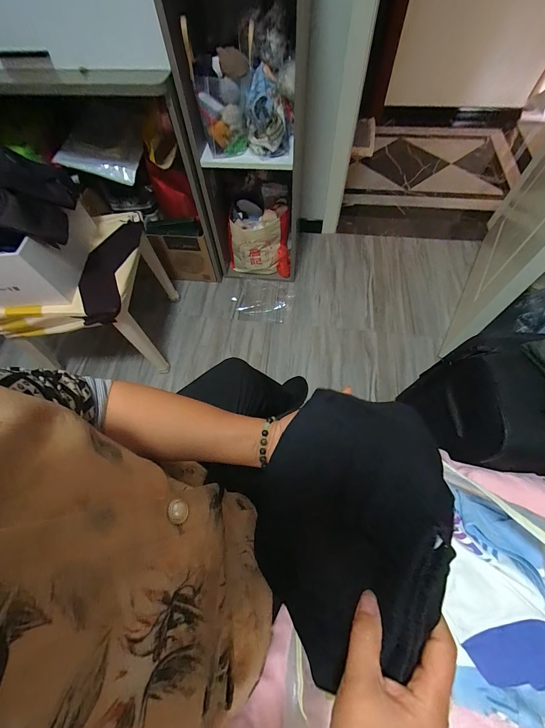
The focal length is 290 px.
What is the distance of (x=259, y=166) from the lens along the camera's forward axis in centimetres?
97.9

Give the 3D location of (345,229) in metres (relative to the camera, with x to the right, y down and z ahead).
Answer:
(0.418, -0.768, 1.677)

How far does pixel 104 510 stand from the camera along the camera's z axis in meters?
0.202

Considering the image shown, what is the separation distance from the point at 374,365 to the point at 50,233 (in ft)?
3.738

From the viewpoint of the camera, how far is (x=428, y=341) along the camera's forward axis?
1.286 metres

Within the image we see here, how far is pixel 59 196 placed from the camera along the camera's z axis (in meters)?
0.807

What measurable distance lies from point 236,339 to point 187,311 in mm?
287

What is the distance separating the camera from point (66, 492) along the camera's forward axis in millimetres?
208

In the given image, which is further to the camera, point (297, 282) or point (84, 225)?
point (297, 282)

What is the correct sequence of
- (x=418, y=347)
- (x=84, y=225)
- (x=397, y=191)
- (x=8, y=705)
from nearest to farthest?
(x=8, y=705) → (x=84, y=225) → (x=418, y=347) → (x=397, y=191)

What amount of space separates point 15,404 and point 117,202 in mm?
1327

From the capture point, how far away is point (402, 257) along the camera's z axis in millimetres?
1516

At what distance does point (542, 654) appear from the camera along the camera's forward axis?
348mm

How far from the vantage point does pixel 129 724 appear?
0.484 feet

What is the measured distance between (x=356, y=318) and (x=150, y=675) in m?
1.288

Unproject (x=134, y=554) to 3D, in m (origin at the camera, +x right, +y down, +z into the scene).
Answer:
(-0.096, 0.132, 0.204)

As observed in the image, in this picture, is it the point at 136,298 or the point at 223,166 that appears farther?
the point at 136,298

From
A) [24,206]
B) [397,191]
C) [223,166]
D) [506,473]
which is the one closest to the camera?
[506,473]

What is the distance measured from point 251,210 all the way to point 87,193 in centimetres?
66.9

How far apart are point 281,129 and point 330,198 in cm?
64.7

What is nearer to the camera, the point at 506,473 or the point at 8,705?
the point at 8,705

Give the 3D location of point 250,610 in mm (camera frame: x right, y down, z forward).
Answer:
(-27, 296, 353)

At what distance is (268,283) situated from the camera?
1436 mm
